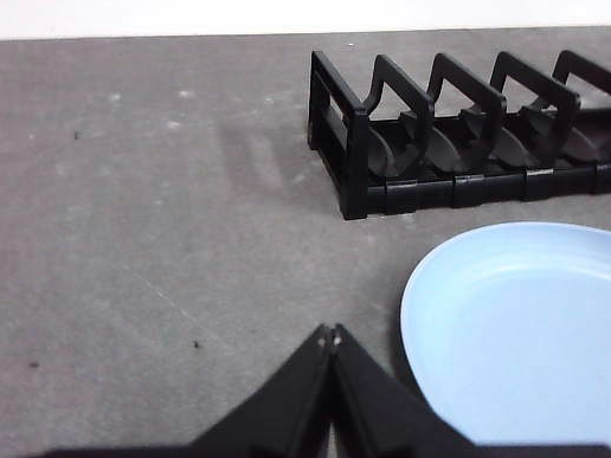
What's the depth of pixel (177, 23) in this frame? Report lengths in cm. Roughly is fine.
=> 68
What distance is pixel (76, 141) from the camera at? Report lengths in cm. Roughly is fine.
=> 44
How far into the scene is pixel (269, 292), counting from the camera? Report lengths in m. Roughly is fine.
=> 0.30
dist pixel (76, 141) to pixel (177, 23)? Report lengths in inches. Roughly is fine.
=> 12
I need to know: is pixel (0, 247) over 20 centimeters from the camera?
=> yes
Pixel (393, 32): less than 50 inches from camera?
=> yes
